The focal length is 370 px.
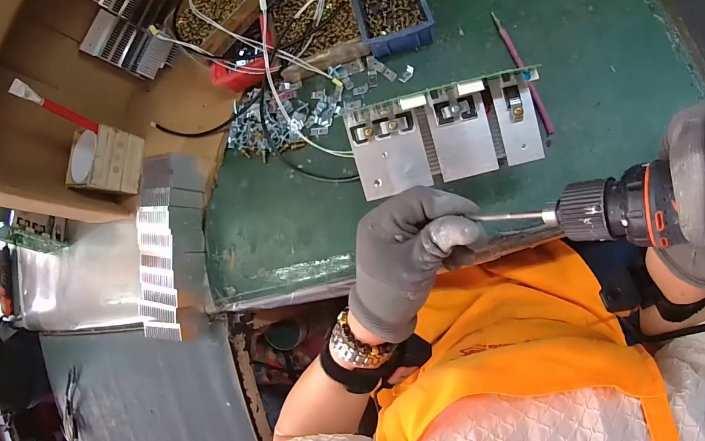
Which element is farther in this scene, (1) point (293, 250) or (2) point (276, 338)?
(2) point (276, 338)

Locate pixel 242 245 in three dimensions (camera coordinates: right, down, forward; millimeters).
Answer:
(-156, 36, 511)

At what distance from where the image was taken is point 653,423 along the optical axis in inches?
5.76

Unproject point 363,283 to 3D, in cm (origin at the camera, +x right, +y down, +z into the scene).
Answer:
(0.8, 4.8, 28.0)

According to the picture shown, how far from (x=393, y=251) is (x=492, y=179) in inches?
8.74

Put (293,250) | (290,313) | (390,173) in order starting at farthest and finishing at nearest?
(290,313) > (293,250) > (390,173)

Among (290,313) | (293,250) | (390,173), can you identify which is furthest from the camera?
(290,313)

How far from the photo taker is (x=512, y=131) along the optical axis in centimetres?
32.0

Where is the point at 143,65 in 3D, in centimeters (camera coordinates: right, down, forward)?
(-39.0, -27.7, 56.1)

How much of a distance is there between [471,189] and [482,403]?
0.873ft

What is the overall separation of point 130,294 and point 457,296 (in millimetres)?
590

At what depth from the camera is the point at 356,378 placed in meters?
0.325

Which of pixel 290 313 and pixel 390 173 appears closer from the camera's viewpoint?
pixel 390 173

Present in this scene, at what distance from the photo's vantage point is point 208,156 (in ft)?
1.767

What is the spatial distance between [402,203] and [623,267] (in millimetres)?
189

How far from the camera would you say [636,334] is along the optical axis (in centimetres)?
25.5

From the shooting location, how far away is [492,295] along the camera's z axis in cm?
54.2

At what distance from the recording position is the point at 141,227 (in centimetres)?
50.5

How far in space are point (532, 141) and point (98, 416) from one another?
1.007 m

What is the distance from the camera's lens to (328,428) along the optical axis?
1.104ft

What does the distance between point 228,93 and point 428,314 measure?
463 mm

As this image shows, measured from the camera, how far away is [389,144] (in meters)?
0.350
